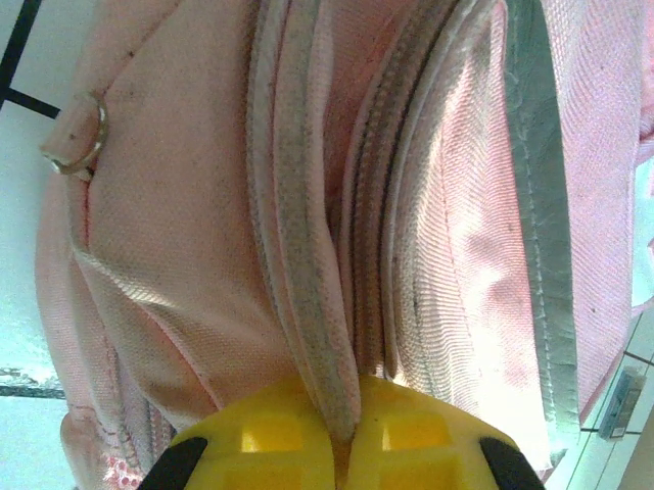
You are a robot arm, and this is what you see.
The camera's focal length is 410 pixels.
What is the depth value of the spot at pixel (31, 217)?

about 13.7 cm

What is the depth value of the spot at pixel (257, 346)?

about 9.2 cm

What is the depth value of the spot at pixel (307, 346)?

about 7.3 cm

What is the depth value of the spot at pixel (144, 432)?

about 11.7 cm

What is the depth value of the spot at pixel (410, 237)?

about 9.0 cm

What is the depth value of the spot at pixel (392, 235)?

about 8.9 cm

